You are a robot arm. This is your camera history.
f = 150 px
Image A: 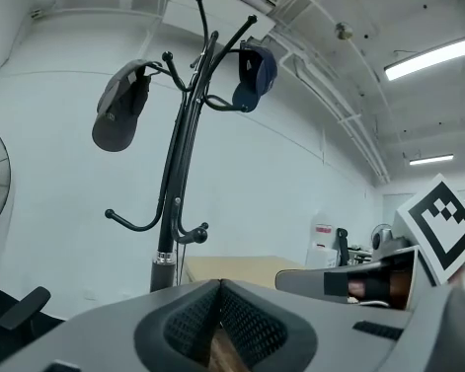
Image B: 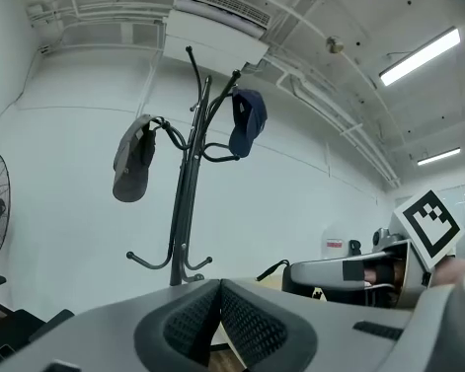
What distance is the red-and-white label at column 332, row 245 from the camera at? Approx. 165.1 centimetres
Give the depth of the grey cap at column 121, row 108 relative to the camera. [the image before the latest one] Approx. 35.0 centimetres
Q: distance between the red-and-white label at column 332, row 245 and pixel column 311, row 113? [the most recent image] Approx. 220.2 centimetres
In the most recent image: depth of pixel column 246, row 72 Approx. 180.5 centimetres
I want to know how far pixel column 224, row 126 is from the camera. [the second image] Approx. 161.6 centimetres
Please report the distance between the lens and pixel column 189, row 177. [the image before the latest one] Approx. 118.2 centimetres
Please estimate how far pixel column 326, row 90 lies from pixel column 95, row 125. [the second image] Approx. 316.1 centimetres
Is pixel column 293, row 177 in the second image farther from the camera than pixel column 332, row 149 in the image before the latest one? No
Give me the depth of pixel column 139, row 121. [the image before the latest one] Approx. 104.9 centimetres
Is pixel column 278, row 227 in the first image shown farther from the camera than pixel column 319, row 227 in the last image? No
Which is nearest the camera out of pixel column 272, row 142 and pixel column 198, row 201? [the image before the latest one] Pixel column 198, row 201
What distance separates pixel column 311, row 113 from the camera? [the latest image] Approx. 247.8 centimetres
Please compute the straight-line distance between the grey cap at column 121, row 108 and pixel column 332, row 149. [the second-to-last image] Approx. 300.0 centimetres
